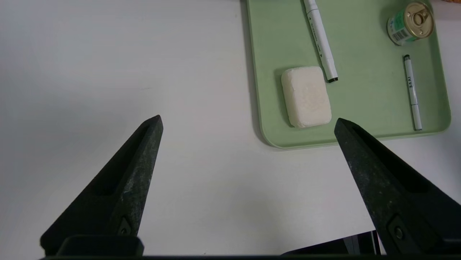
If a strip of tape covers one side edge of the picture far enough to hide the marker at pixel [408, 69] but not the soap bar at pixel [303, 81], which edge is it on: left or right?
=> right
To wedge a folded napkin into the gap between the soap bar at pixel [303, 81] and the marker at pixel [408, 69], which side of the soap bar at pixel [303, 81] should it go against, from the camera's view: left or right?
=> right
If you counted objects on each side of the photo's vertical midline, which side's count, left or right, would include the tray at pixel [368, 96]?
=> right
